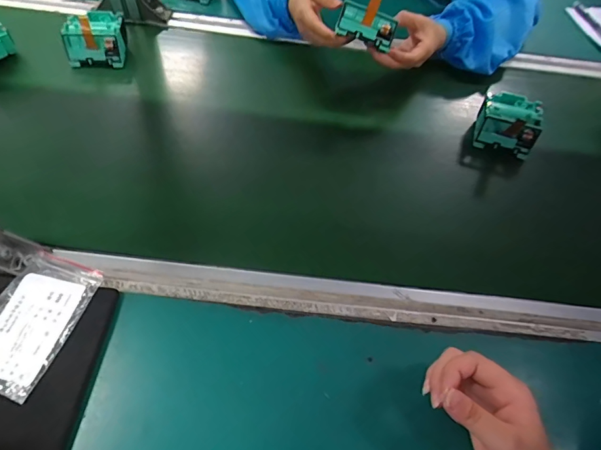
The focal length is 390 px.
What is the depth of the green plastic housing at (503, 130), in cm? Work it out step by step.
Opposite edges: (477, 114), (542, 131)
Physical size ≈ 9.0 cm
Apparent size = √((542 - 477)² + (131 - 114)²) = 67 px
Distance = focal length × physical size / apparent size = 390 × 9.0 / 67 = 52.4 cm
